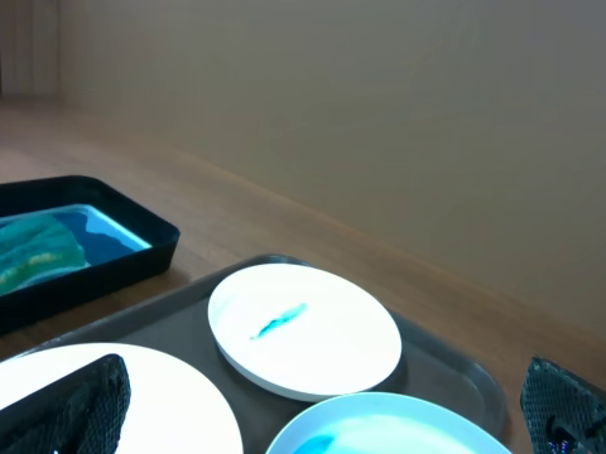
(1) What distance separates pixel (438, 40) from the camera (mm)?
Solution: 538
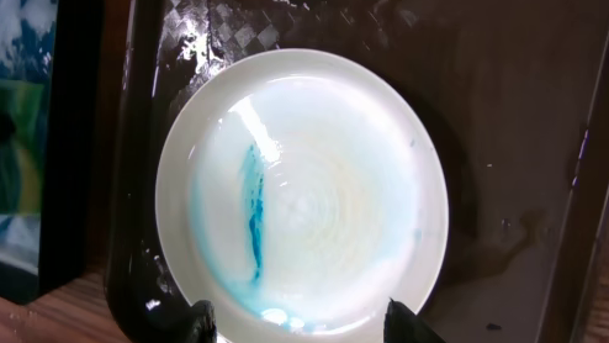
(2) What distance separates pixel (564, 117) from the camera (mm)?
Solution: 196
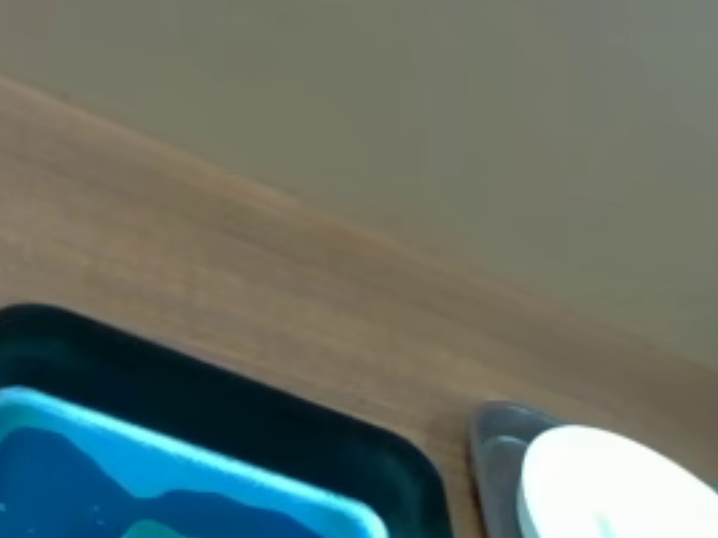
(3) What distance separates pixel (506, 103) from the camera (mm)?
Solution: 614
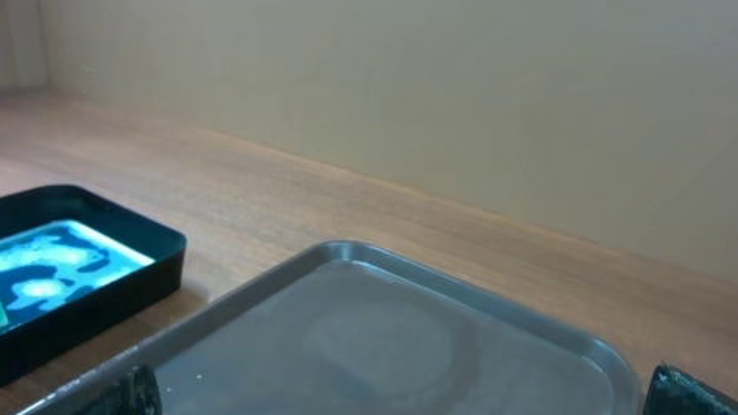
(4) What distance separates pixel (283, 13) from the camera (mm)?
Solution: 693
